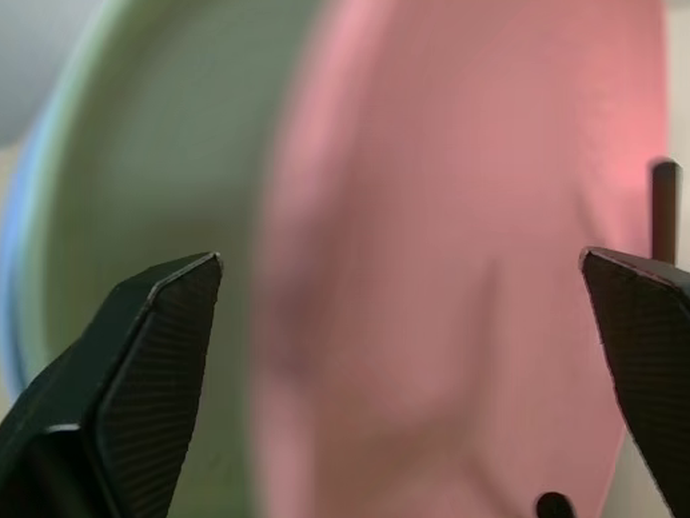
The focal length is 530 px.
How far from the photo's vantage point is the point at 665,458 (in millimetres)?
77

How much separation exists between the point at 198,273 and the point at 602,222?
0.430 ft

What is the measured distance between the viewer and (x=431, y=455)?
11.5 centimetres

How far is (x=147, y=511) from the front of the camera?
0.070 meters

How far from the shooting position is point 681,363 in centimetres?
7.2

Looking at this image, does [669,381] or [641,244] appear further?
[641,244]

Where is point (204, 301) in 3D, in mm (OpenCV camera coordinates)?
(-23, 7, 88)

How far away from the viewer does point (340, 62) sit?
71 millimetres

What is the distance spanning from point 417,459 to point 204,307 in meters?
0.057

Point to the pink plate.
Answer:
(466,224)

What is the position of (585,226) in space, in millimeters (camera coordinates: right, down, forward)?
(71, -10, 154)

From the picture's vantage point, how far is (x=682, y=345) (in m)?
0.071

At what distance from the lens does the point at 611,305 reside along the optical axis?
0.092m

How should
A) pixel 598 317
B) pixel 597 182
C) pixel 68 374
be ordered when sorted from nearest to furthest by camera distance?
pixel 68 374 → pixel 598 317 → pixel 597 182

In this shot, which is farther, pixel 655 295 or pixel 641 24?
pixel 641 24

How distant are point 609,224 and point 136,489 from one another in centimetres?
15.4

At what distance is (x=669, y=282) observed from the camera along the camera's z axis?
0.248 feet

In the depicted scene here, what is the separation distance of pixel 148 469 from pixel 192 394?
0.015 m
